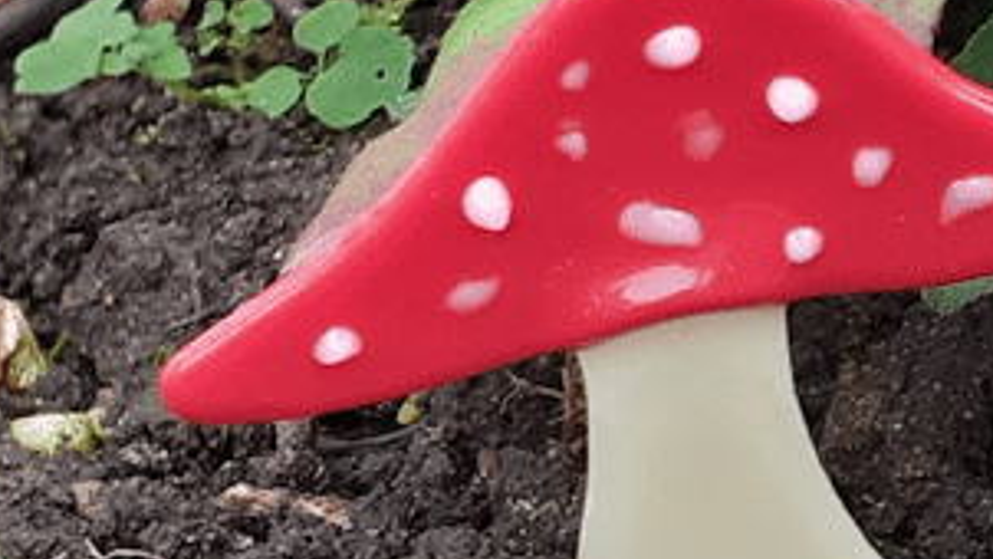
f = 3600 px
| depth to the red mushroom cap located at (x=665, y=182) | 33.8 centimeters |
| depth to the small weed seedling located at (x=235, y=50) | 48.3 centimeters |
